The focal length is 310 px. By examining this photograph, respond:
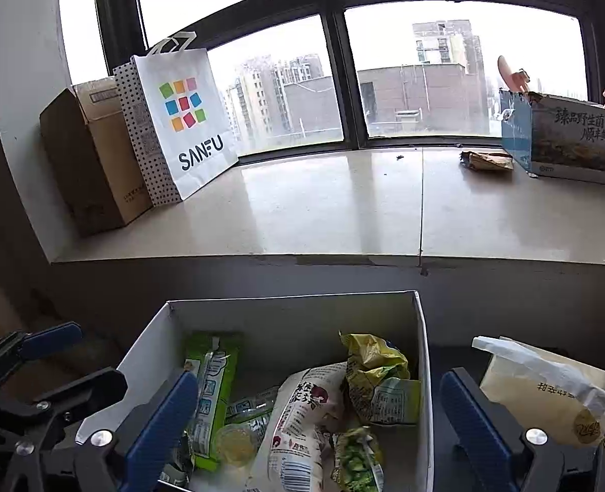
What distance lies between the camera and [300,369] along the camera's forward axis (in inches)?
13.57

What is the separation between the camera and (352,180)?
1.852 ft

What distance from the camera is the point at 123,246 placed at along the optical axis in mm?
556

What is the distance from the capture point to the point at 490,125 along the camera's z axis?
2.213 ft

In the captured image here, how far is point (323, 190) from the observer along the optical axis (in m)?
0.549

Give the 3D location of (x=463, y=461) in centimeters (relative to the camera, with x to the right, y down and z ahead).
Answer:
(15.2, 19.7, 21.1)

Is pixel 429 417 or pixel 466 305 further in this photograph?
pixel 466 305

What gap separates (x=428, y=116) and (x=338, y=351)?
0.689m

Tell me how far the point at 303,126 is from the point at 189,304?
69.0 cm

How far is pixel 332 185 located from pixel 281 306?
0.312 m

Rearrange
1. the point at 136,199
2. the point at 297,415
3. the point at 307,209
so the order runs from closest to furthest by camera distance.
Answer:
the point at 297,415 < the point at 307,209 < the point at 136,199

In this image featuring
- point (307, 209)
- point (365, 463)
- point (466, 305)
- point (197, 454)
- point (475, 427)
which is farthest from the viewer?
point (307, 209)

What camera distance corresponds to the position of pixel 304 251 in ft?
1.186

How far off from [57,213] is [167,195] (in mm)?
366

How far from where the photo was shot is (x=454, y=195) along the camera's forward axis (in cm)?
42.9

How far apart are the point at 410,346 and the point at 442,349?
9.0 centimetres

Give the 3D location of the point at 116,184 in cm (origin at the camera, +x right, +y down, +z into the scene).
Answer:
(-45.1, -16.1, 65.6)

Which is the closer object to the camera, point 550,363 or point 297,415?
point 550,363

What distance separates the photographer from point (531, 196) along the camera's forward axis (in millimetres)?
384

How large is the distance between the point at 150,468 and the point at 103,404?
0.271 feet

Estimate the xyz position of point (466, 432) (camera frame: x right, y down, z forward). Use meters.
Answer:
(0.052, 0.058, 0.076)

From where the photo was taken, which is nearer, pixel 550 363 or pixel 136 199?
pixel 550 363

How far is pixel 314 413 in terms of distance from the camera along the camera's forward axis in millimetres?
230
